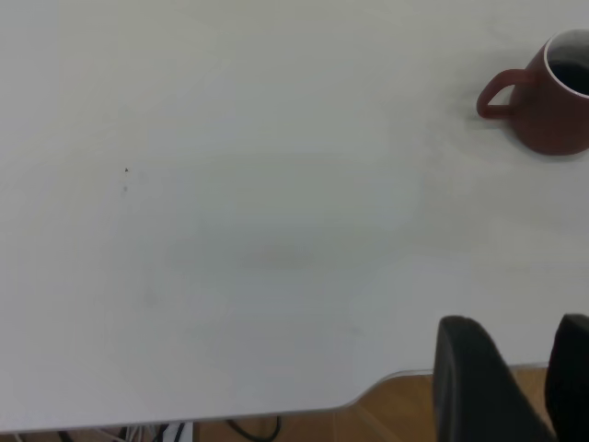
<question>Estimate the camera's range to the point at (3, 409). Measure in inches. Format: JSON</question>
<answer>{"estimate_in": 17.9}</answer>
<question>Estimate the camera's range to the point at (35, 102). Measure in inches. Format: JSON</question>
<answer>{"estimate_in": 23.0}</answer>
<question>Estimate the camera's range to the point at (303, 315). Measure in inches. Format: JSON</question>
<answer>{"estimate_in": 19.0}</answer>
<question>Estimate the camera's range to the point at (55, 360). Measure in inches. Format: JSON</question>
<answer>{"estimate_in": 18.5}</answer>
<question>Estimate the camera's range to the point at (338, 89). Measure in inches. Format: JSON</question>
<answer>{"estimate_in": 23.1}</answer>
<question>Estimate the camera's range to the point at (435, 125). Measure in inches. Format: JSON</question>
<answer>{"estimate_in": 22.3}</answer>
